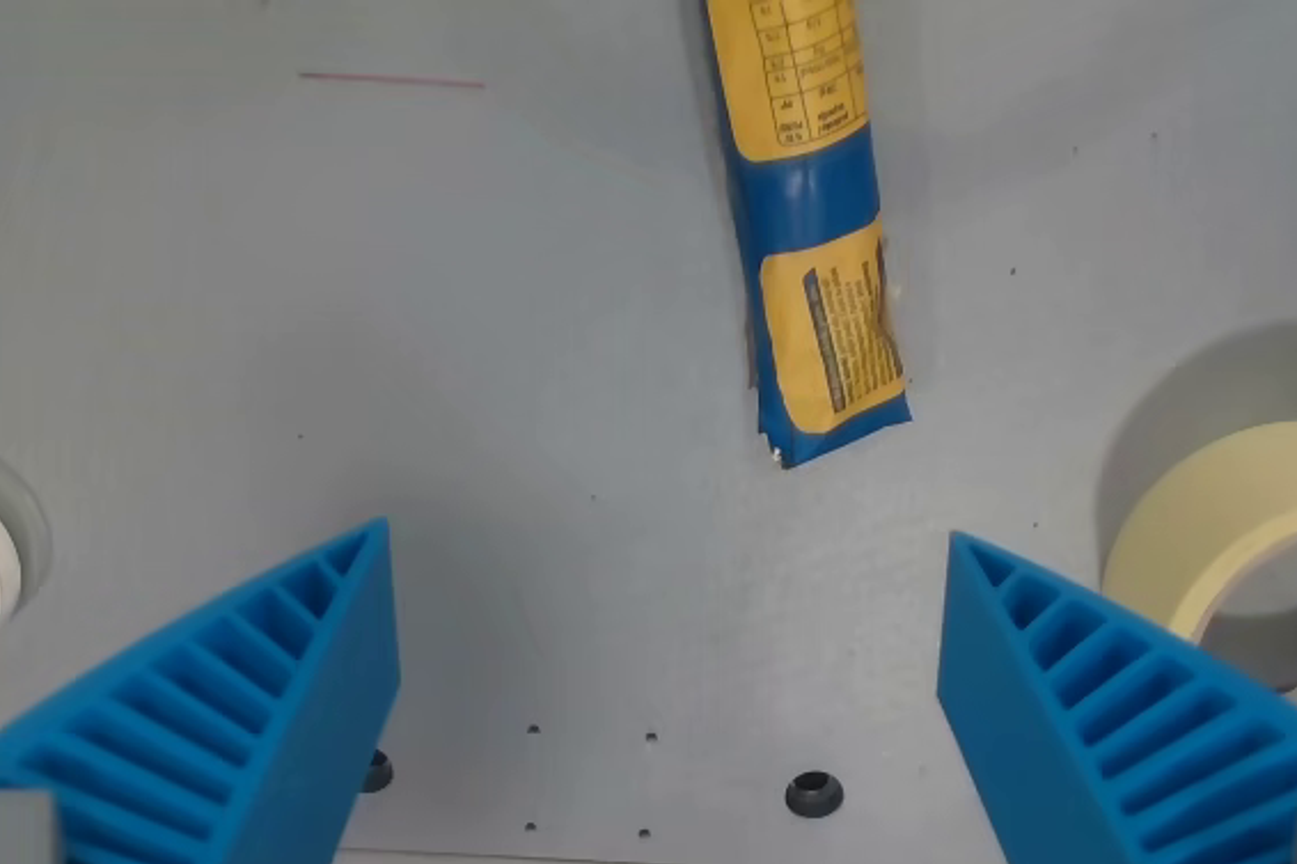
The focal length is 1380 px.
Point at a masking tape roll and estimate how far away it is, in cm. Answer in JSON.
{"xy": [1256, 539], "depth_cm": 34.1}
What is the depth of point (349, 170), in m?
0.352
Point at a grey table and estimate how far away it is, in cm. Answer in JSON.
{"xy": [388, 344], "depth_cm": 37.1}
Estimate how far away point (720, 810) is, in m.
0.436
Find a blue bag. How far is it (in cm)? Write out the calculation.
Location: (810, 228)
Edge pixels: (738, 235), (881, 216)
Size in pixels = sqrt((881 - 738)^2 + (235 - 216)^2) = 144 px
Actual size: about 3.5 cm
Depth = focal length * actual size / size in pixels = 1380 * 3.5 / 144 = 33.5 cm
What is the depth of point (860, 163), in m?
0.324
